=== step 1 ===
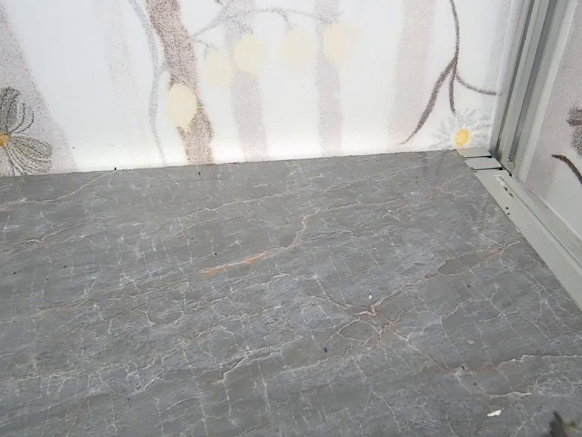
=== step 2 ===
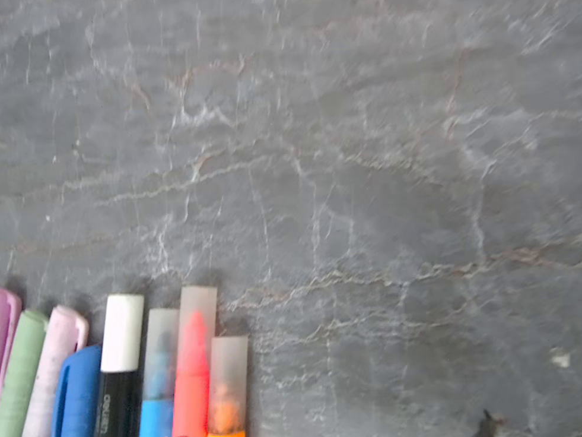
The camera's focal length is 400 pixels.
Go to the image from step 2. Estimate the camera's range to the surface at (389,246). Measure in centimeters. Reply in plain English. From where the picture was taken, the surface at (389,246) is about 16.9 centimetres away.
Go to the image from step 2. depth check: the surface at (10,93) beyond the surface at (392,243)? yes
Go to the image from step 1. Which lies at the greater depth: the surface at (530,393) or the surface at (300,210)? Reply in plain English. Between the surface at (300,210) and the surface at (530,393), the one that lies farther from the camera is the surface at (300,210).
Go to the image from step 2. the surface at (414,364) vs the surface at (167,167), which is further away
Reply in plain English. Of the surface at (414,364) and the surface at (167,167), the one farther from the camera is the surface at (167,167).
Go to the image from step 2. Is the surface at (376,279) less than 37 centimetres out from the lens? yes
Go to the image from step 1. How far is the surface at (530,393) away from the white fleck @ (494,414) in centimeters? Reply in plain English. The Euclidean distance from the surface at (530,393) to the white fleck @ (494,414) measures 2.6 centimetres.
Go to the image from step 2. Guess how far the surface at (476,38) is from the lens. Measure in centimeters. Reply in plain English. The surface at (476,38) lies at roughly 17.9 centimetres from the camera.
